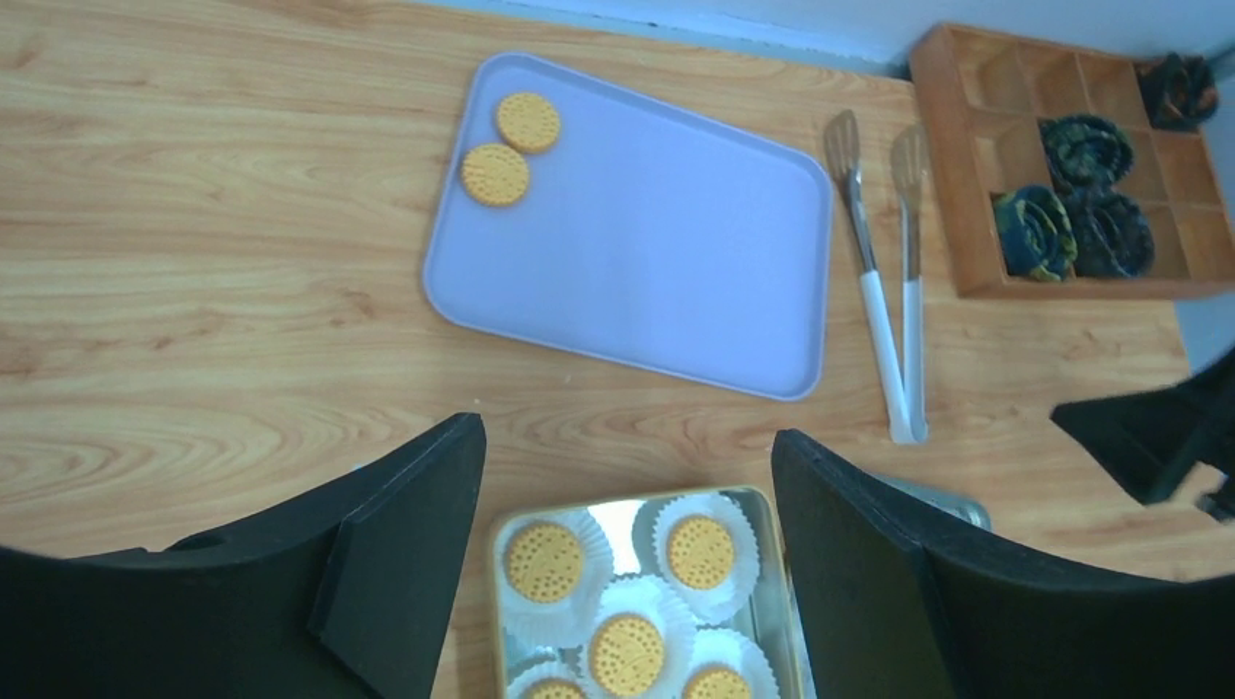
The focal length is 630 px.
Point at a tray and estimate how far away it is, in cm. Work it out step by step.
Location: (650, 268)
Endpoints: (447, 179), (827, 268)
Apparent span = √((827 - 447)² + (268 - 179)²) = 390 px
Real span ≈ 31.4 cm
Distance = focal length × real span / apparent span = 630 × 31.4 / 390 = 50.7 cm
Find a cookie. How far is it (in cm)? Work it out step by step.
Location: (529, 123)
Endpoints: (497, 123), (559, 123)
Apparent span = 559 - 497 = 62 px
Real span ≈ 4.7 cm
Distance = focal length × real span / apparent span = 630 × 4.7 / 62 = 47.8 cm
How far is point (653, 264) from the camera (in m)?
0.484
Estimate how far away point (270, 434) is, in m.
0.378
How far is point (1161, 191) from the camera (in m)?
0.639
